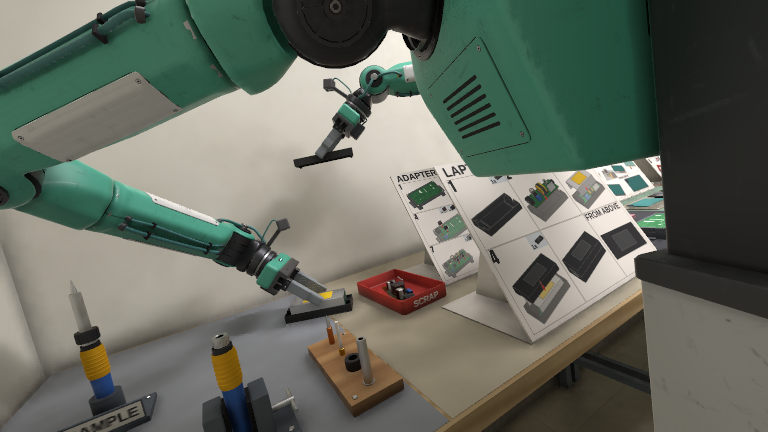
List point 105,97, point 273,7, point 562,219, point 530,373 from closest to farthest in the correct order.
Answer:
point 273,7
point 105,97
point 530,373
point 562,219

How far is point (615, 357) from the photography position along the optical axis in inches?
61.11

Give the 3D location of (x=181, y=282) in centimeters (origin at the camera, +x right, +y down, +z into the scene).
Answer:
(-47.0, 15.4, 73.4)

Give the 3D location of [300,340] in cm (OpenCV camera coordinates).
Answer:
(-15.1, 22.6, 57.3)

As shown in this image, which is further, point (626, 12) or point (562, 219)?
point (562, 219)

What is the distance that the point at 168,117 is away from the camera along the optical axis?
12.71 inches

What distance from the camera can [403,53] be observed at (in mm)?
1022

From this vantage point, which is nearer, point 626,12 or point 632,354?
point 626,12

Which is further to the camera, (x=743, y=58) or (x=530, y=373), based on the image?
(x=530, y=373)

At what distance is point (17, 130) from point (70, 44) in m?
0.10

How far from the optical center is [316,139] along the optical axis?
0.89 m

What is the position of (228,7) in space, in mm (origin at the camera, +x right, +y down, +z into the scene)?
(-121, -163, 247)

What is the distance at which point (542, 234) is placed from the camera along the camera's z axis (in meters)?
0.55

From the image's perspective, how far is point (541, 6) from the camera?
0.658ft

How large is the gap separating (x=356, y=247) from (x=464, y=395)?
0.62m

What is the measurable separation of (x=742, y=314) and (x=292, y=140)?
85.3 centimetres

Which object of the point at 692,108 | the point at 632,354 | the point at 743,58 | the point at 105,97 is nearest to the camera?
the point at 743,58

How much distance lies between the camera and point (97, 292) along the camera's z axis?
0.66 m

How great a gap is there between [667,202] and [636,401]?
155.9 centimetres

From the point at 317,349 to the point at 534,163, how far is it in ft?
1.37

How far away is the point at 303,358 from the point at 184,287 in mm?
411

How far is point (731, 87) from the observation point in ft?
0.52

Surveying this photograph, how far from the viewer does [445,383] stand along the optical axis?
1.281ft
